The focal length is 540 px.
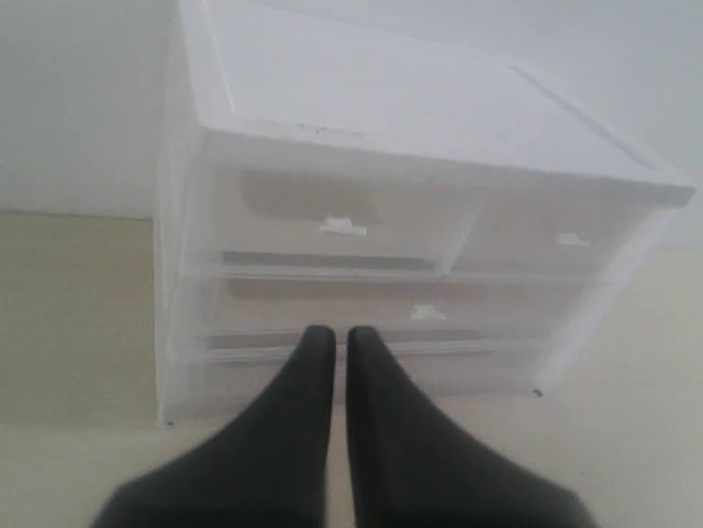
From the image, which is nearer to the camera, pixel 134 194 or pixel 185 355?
pixel 185 355

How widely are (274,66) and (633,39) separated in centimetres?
43.3

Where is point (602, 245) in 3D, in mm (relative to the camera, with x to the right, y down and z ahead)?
(187, 4, 403)

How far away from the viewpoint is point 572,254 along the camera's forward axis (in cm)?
40.1

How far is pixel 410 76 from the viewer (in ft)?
1.408

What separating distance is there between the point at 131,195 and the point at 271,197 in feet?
1.071

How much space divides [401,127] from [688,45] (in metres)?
0.463

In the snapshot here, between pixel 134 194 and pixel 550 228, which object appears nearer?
pixel 550 228

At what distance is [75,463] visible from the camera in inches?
14.13

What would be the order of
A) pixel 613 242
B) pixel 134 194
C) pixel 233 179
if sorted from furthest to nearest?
1. pixel 134 194
2. pixel 613 242
3. pixel 233 179

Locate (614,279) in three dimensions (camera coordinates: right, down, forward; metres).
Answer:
(0.210, 0.032, 0.432)

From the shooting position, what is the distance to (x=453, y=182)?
0.322 meters

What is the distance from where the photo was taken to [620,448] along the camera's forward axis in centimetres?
46.6

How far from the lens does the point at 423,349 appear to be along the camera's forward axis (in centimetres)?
42.9

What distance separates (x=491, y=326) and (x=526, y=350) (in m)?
0.061

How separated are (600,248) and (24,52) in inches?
19.36

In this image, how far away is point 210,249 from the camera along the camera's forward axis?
0.309 m

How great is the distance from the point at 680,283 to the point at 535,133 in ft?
1.548

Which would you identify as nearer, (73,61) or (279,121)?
(279,121)

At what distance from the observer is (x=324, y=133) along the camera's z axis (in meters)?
0.295

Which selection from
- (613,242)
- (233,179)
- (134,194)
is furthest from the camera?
(134,194)

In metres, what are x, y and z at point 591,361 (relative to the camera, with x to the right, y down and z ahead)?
(0.246, 0.123, 0.554)

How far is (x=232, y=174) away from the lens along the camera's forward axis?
0.280m
